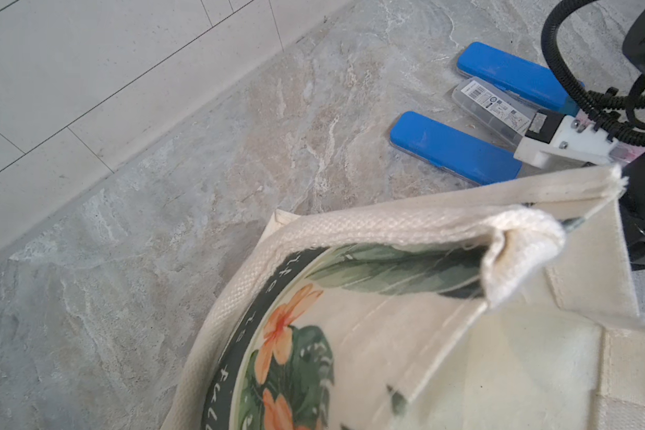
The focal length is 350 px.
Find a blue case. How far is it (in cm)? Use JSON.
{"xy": [453, 150], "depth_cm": 43.1}
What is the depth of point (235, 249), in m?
0.43
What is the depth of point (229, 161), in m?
0.48
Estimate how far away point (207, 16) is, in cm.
48.0
